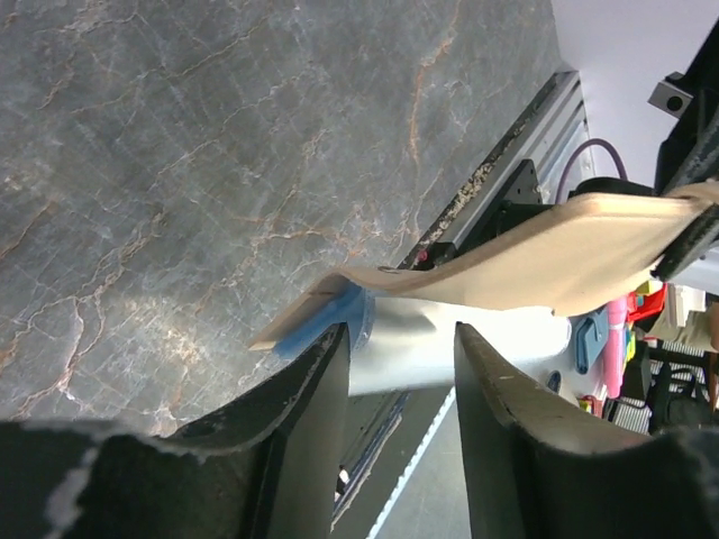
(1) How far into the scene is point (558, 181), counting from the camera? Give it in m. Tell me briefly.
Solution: Maybe 0.624 meters.
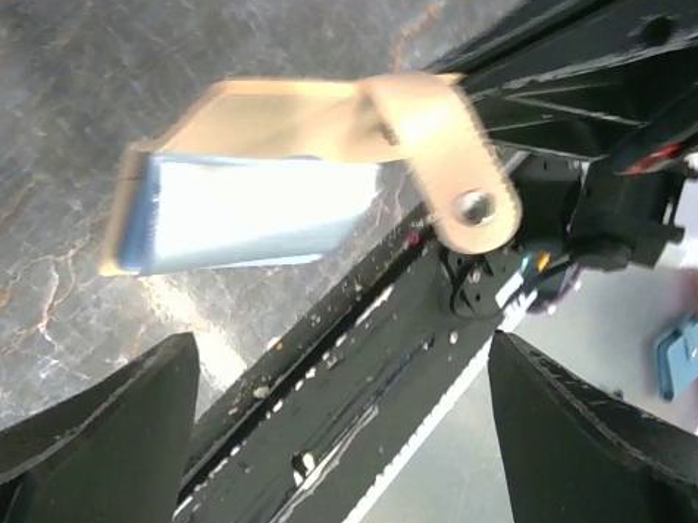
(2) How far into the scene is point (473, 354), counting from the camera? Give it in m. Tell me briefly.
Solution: Maybe 0.554 meters.
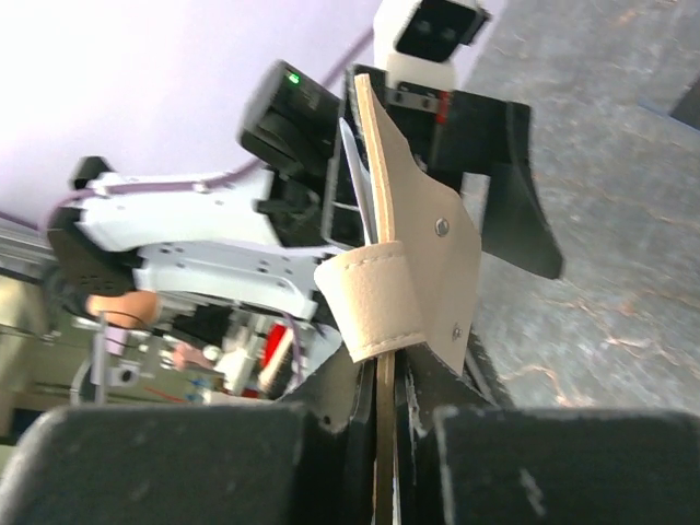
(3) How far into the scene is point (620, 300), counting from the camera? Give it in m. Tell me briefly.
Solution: Maybe 0.346 meters.
